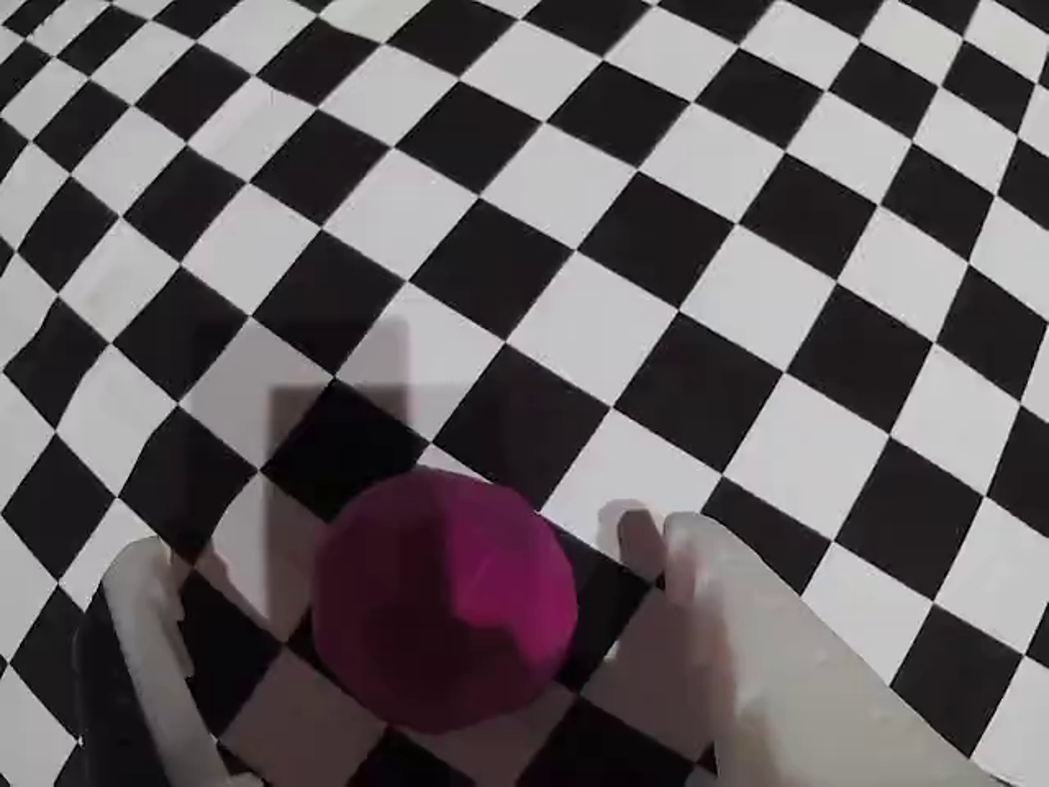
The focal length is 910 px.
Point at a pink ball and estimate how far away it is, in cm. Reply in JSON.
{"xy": [446, 591], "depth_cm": 9.7}
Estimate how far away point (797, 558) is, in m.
0.132
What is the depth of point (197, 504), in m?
0.132
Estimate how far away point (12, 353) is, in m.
0.141
